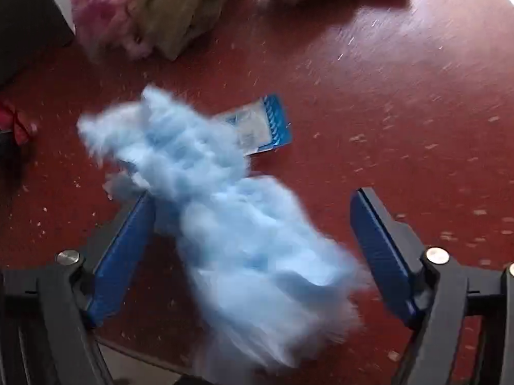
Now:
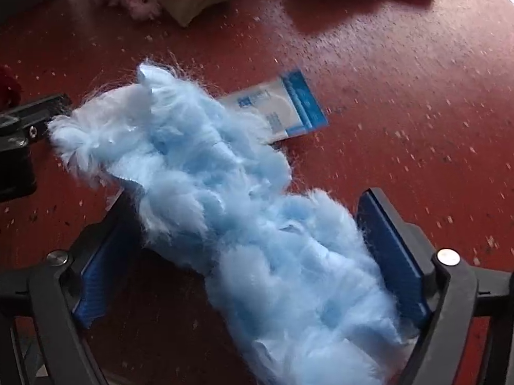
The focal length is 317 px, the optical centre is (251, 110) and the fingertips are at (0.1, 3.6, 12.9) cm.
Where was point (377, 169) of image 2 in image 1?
[332, 172]
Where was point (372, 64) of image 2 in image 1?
[335, 74]
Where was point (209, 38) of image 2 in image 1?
[195, 67]
